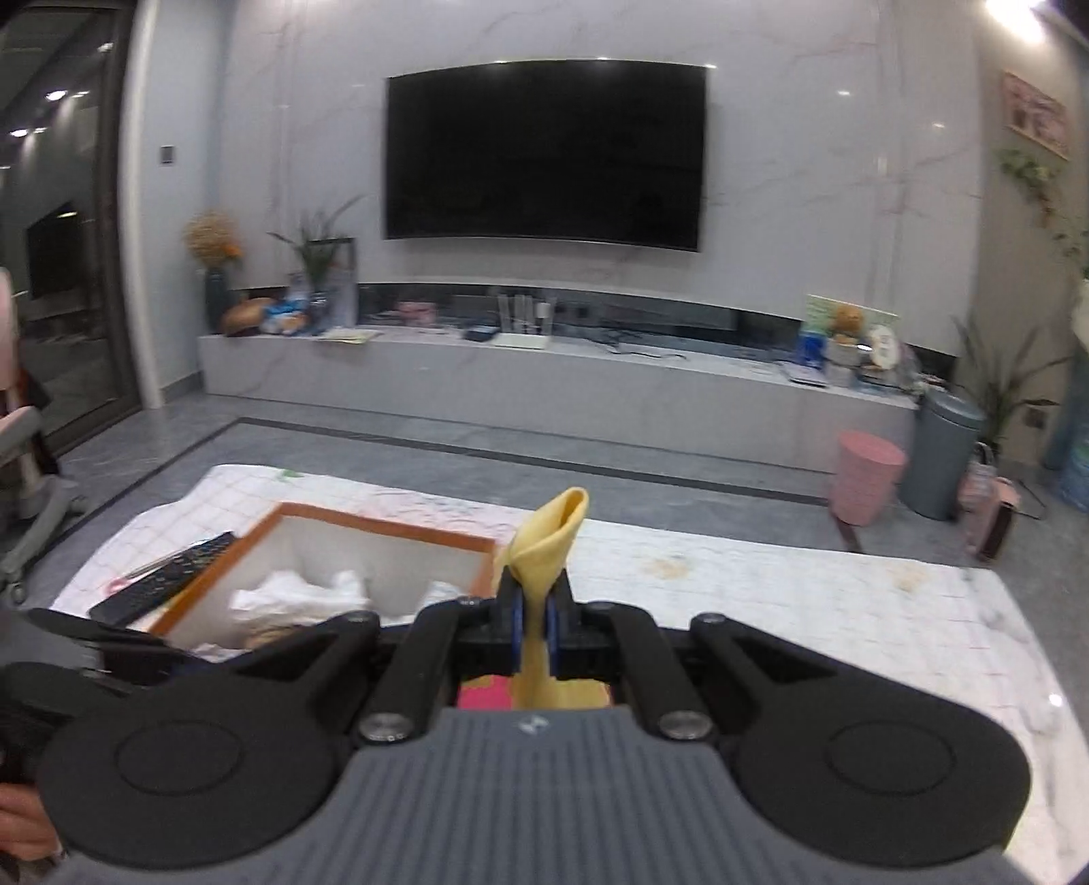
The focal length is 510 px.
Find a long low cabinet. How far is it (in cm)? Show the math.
Location: (545, 380)
Opposite edges: (549, 433), (559, 353)
Size in pixels = √((559 - 549)² + (433 - 353)²) = 81 px
Real size ≈ 28.2 cm
Depth = focal length · real size / size in pixels = 510 · 28.2 / 81 = 177.6 cm
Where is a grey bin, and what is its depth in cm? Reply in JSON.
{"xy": [949, 457], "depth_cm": 123.3}
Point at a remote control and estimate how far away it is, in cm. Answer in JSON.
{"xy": [169, 572], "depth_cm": 44.8}
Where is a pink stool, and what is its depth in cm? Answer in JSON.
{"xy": [868, 477], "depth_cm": 121.2}
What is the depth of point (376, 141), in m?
1.66
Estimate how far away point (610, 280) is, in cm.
174.2
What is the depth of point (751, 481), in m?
1.52
